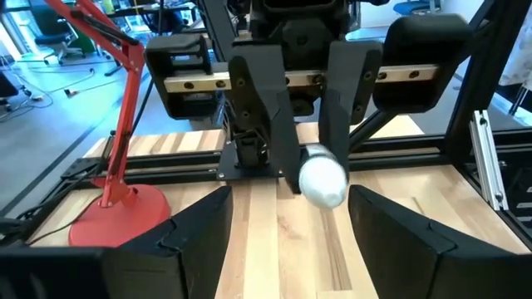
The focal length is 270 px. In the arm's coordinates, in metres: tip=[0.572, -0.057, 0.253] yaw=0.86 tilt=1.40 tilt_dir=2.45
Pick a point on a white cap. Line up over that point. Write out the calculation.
White cap: at (322, 174)
Going straight down, the gripper lands at: (292, 199)
Offset right in the image ≈ 0.011 m
Offset up in the image ≈ -0.001 m
Image right, in the arm's axes = (cos(yaw), sin(yaw)) = (cos(0.86), sin(0.86)) = (0.652, 0.758)
Image up, in the arm's axes = (-sin(yaw), cos(yaw)) = (-0.758, 0.652)
Move = offset right * image right + offset up * image up = 0.011 * (0.652, 0.758) + (-0.001) * (-0.758, 0.652) = (0.008, 0.008) m
Target = tip + move = (0.572, -0.057) + (0.008, 0.008) = (0.580, -0.049) m
Length of the move = sqrt(0.008^2 + 0.008^2) = 0.011 m
Lined up before moving (within 0.02 m)? 0.011 < 0.02, so yes
